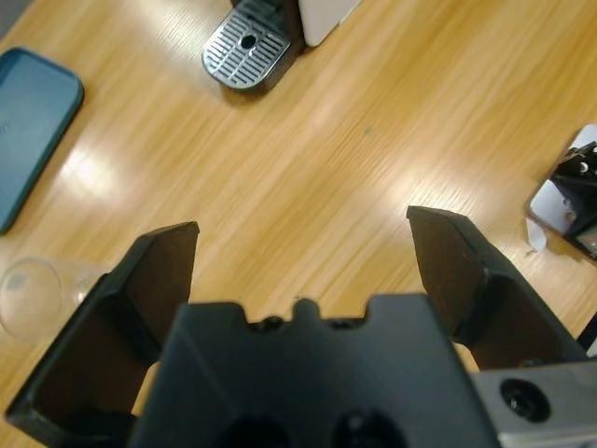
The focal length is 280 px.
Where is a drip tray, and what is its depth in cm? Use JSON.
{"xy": [247, 55], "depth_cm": 29.4}
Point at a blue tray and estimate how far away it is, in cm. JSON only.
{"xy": [40, 92], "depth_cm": 35.2}
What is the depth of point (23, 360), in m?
0.317
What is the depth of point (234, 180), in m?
0.308
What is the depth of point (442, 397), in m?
0.041
